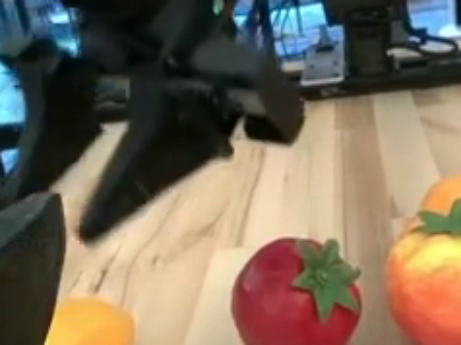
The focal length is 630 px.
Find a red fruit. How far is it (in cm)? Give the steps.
Pixel: (295, 309)
Opposite edges: (233, 304), (361, 304)
Size in the image = 361 - 233 = 128 px
Real size ≈ 6.6 cm
Depth = focal length × real size / size in the image = 630 × 6.6 / 128 = 32.5 cm
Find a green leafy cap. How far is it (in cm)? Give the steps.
Pixel: (326, 280)
Opposite edges: (324, 320), (328, 241)
Size in the image = √((328 - 324)² + (320 - 241)²) = 79 px
Real size ≈ 4.3 cm
Depth = focal length × real size / size in the image = 630 × 4.3 / 79 = 34.3 cm
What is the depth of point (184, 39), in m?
0.302
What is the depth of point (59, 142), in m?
0.331
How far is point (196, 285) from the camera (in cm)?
43.1
